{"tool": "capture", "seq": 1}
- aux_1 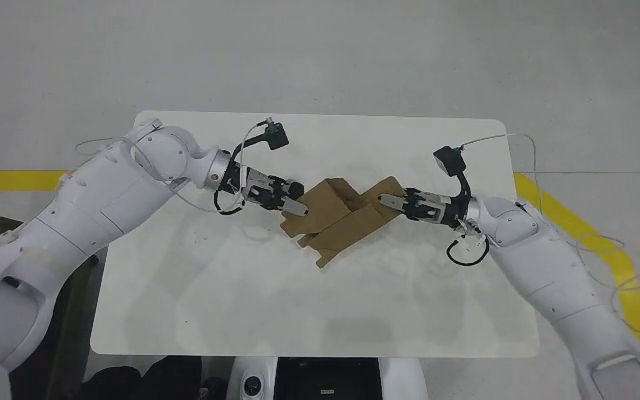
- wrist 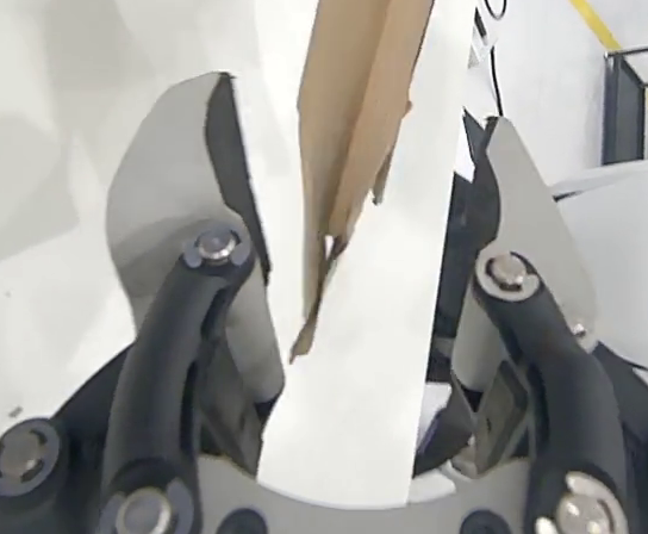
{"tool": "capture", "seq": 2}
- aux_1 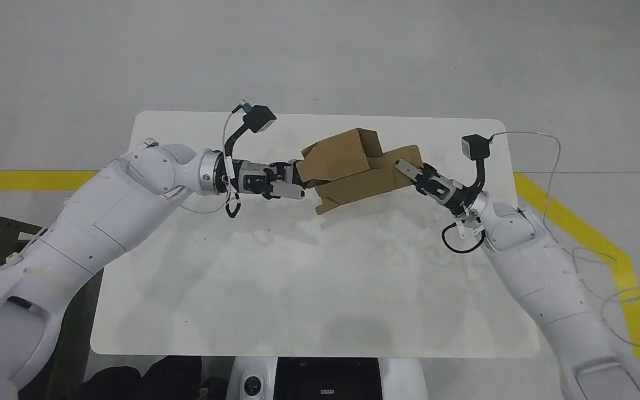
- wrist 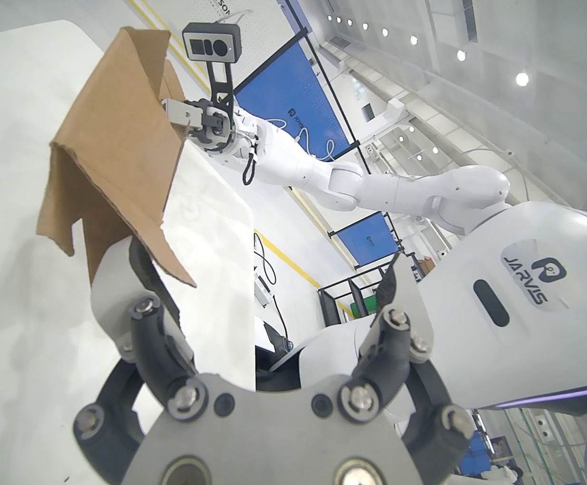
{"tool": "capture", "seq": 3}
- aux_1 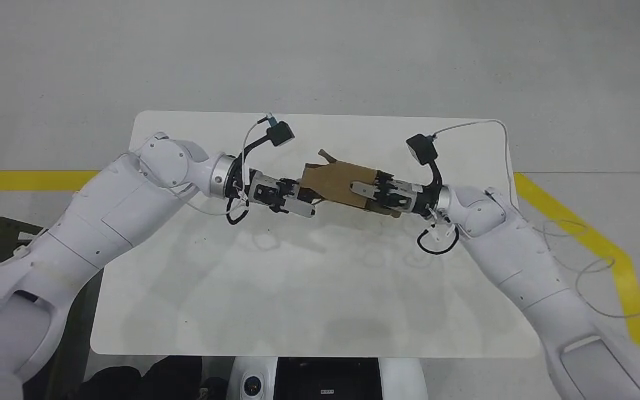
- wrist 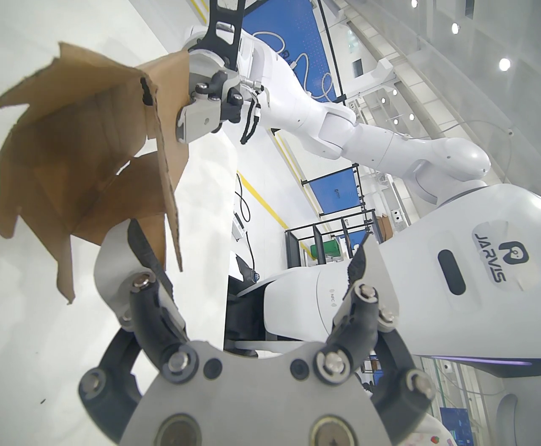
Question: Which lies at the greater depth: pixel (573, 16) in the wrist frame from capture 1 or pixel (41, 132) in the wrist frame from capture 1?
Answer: Pixel (573, 16) in the wrist frame from capture 1.

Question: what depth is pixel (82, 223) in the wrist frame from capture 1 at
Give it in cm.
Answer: Approximately 23.7 cm.

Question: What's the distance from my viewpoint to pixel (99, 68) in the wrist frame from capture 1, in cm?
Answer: Approximately 23.3 cm.

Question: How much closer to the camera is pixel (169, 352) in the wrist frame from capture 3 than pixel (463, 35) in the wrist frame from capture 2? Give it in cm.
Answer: 312.0 cm.

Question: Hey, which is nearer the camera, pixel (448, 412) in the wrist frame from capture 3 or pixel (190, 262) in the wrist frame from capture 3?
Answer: Pixel (190, 262) in the wrist frame from capture 3.

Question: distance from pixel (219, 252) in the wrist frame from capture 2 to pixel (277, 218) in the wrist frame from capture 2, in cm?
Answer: Approximately 214.0 cm.

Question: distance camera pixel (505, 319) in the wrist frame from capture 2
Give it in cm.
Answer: Approximately 30.3 cm.

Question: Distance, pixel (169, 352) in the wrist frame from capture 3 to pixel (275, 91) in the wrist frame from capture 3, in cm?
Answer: Approximately 37.0 cm.

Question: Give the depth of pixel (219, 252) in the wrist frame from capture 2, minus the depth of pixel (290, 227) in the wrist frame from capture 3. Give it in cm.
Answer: -238.6 cm.

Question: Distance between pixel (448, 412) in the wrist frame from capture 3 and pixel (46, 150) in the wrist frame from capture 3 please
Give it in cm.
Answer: Approximately 592.3 cm.

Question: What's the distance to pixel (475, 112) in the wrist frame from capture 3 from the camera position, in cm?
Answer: Approximately 290.9 cm.

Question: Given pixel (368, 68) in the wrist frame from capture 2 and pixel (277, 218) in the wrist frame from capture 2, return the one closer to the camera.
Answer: Pixel (277, 218) in the wrist frame from capture 2.

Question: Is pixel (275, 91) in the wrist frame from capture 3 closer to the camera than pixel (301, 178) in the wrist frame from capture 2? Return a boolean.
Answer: True

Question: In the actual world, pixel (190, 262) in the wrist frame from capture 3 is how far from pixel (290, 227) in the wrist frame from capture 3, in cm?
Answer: Approximately 257.3 cm.

